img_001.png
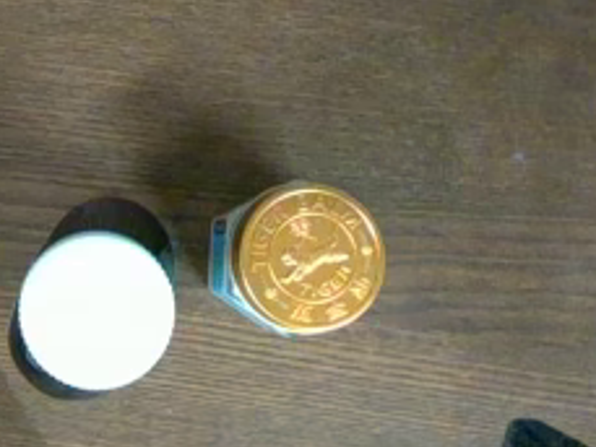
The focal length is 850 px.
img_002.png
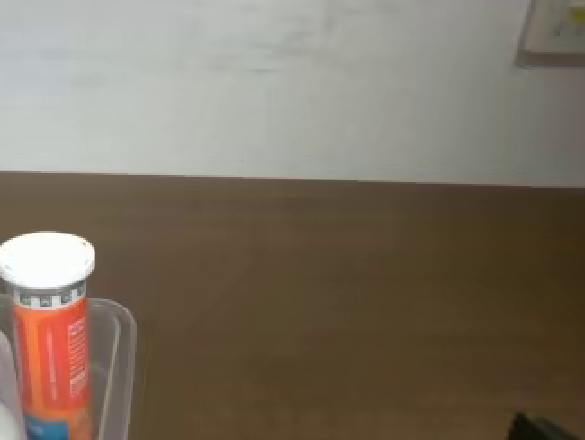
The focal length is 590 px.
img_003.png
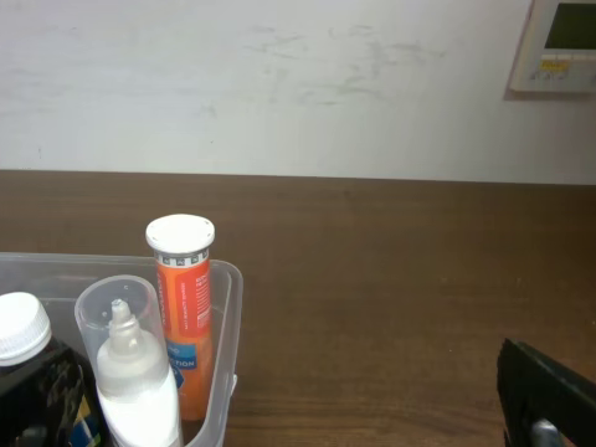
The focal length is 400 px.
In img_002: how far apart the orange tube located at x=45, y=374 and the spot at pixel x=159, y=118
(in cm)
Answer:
41.7
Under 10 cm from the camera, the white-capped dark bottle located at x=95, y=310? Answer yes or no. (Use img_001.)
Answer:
No
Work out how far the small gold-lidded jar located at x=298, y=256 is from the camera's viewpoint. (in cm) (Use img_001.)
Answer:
22.7
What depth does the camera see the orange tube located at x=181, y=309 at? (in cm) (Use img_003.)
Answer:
21.0
